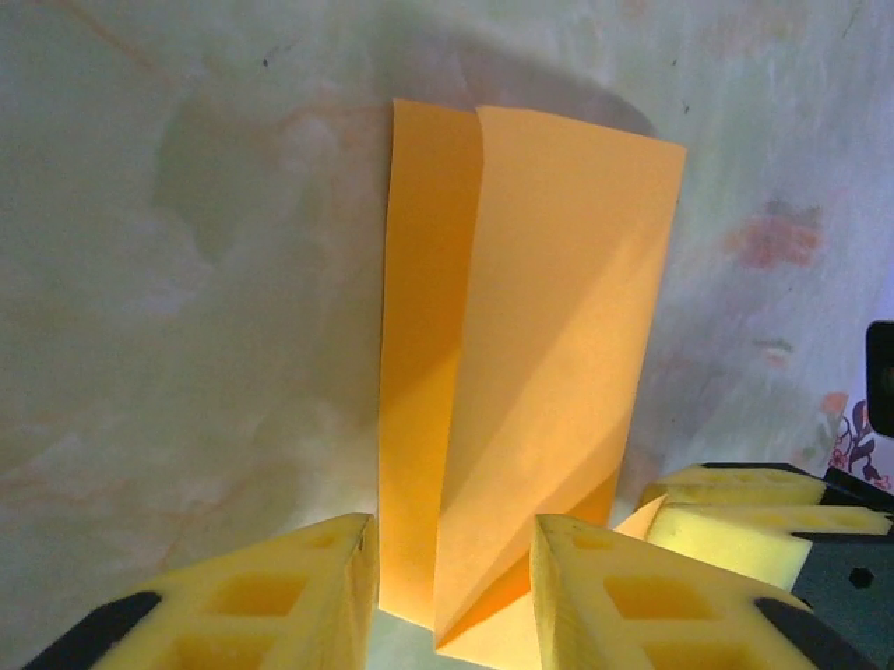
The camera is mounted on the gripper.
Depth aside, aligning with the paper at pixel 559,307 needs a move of one inch right and one inch up.
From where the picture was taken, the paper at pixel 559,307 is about five inches away.
